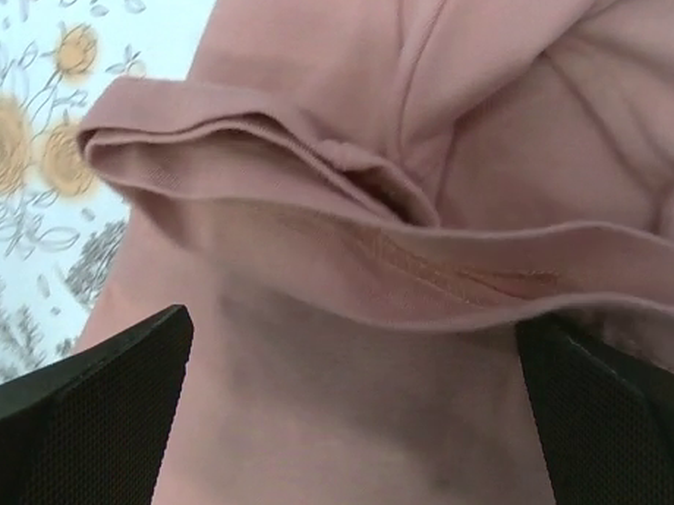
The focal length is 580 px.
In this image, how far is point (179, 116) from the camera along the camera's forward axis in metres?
0.14

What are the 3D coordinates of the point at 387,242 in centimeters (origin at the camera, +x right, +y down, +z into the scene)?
(1.2, -0.2, 13.5)

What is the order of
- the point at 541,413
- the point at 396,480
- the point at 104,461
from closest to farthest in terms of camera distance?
the point at 104,461 < the point at 541,413 < the point at 396,480

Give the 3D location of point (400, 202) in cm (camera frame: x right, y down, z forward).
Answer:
(1.5, -1.2, 13.6)

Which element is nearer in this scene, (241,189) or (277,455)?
(241,189)

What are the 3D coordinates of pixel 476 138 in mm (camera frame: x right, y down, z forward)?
(38, -31, 153)

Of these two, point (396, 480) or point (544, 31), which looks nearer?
point (544, 31)

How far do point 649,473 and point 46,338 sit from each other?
21.7 cm

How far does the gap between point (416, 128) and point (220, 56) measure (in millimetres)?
73

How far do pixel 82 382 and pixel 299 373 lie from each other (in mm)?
82

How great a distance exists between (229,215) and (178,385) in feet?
0.14

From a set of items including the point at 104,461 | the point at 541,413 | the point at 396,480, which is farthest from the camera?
the point at 396,480

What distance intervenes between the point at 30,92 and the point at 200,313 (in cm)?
11.7

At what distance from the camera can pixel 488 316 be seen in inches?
5.08

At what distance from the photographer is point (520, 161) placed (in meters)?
0.15

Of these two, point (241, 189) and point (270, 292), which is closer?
point (241, 189)

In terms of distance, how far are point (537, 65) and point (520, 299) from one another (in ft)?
0.20

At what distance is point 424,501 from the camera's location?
0.16m

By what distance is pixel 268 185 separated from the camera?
134 millimetres

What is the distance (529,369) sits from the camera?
138mm

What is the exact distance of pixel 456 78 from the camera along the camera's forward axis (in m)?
0.13

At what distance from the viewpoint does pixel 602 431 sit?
3.80 inches

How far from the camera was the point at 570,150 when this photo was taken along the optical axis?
144 mm
